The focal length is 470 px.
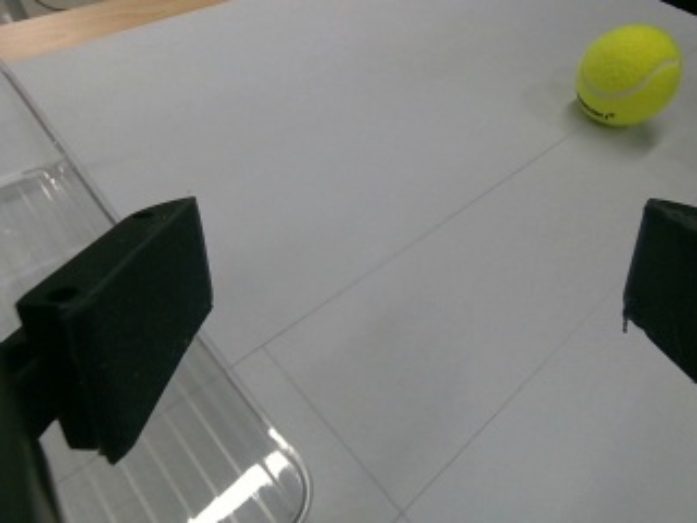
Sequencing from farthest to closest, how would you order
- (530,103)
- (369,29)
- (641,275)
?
(369,29), (530,103), (641,275)

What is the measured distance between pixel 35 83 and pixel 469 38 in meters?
0.33

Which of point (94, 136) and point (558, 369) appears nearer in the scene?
point (558, 369)

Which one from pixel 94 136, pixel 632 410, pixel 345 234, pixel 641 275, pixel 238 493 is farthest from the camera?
pixel 94 136

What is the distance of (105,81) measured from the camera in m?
0.33

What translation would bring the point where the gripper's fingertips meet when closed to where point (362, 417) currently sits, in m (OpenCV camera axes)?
(-0.008, 0.070, 0.090)

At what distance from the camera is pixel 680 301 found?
0.07 metres

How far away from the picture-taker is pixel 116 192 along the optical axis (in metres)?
0.27

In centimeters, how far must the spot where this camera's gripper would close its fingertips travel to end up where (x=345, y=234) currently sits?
15.3

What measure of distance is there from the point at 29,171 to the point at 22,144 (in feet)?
0.09

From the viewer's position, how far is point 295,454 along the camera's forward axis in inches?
7.38

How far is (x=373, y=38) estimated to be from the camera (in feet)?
1.29

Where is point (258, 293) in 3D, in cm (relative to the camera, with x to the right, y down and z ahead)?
(-4.3, 1.5, 23.3)

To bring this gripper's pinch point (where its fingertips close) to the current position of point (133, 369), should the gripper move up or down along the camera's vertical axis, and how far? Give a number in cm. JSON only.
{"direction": "down", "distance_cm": 2.1}

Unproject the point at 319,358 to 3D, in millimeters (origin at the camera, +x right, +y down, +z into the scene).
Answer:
(-13, 43, 213)

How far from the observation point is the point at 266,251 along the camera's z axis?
0.25 metres

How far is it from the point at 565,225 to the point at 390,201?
0.345ft

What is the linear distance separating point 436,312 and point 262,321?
8.4 centimetres

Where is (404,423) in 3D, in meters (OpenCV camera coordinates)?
(0.024, 0.068, 0.196)

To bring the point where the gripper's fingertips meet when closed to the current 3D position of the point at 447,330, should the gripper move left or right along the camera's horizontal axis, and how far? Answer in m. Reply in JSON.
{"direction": "right", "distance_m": 0.034}

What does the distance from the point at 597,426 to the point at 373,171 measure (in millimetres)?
184

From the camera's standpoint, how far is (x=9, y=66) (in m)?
0.34

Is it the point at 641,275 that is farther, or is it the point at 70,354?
the point at 641,275

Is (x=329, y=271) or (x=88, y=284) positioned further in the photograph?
(x=329, y=271)

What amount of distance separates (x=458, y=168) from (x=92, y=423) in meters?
0.27

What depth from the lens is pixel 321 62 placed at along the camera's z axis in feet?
1.20

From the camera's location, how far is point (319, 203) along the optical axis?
0.27 metres
